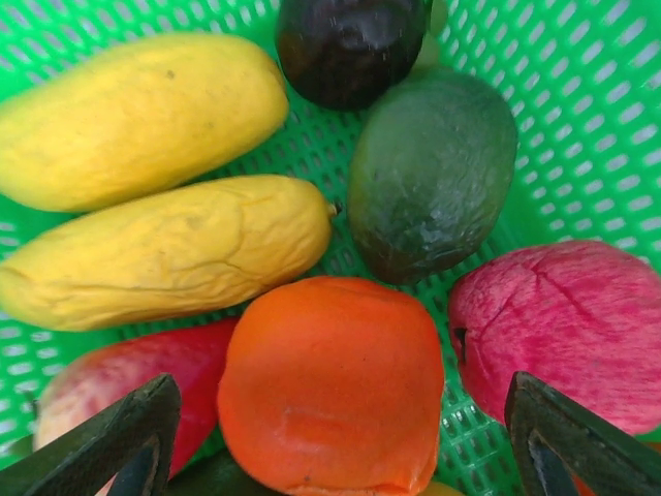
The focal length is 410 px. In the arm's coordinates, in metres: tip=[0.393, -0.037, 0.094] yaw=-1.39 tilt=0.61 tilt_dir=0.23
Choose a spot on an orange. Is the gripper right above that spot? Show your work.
Orange: pixel (332, 388)
Spot straight below the gripper: (344, 387)
Gap right in the image ≈ -0.004 m
Gap up in the image ≈ 0.000 m
Image right, in the arm's axes = (cos(yaw), sin(yaw)) = (cos(-1.39), sin(-1.39)) = (0.180, -0.984)
Image up, in the arm's axes = (-sin(yaw), cos(yaw)) = (0.984, 0.180)
Move = gap right × image right + gap up × image up = -0.004 × (0.180, -0.984) + 0.000 × (0.984, 0.180) = (-0.001, 0.004) m
New position = tip + move = (0.393, -0.037) + (-0.001, 0.004) = (0.392, -0.033) m
Length of the move = √((-0.001)² + 0.004²) = 0.004 m
Lined up (within 0.02 m)? 0.004 < 0.02, so yes
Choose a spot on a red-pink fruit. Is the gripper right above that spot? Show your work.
Red-pink fruit: pixel (565, 312)
Spot straight below the gripper: (344, 387)
Gap right in the image ≈ 0.061 m
Gap up in the image ≈ 0.019 m
Image right, in the arm's axes = (cos(yaw), sin(yaw)) = (cos(-1.39), sin(-1.39)) = (0.180, -0.984)
Image up, in the arm's axes = (-sin(yaw), cos(yaw)) = (0.984, 0.180)
Move = gap right × image right + gap up × image up = 0.061 × (0.180, -0.984) + 0.019 × (0.984, 0.180) = (0.030, -0.057) m
New position = tip + move = (0.393, -0.037) + (0.030, -0.057) = (0.423, -0.094) m
Length of the move = √(0.030² + (-0.057)²) = 0.064 m
Lined up (within 0.02 m)? 0.064 ≥ 0.02, so no
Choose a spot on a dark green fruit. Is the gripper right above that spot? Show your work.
Dark green fruit: pixel (432, 164)
Spot straight below the gripper: (344, 387)
Gap right in the image ≈ 0.028 m
Gap up in the image ≈ 0.066 m
Image right, in the arm's axes = (cos(yaw), sin(yaw)) = (cos(-1.39), sin(-1.39)) = (0.180, -0.984)
Image up, in the arm's axes = (-sin(yaw), cos(yaw)) = (0.984, 0.180)
Move = gap right × image right + gap up × image up = 0.028 × (0.180, -0.984) + 0.066 × (0.984, 0.180) = (0.070, -0.016) m
New position = tip + move = (0.393, -0.037) + (0.070, -0.016) = (0.463, -0.053) m
Length of the move = √(0.070² + (-0.016)²) = 0.072 m
Lined up (within 0.02 m)? 0.072 ≥ 0.02, so no
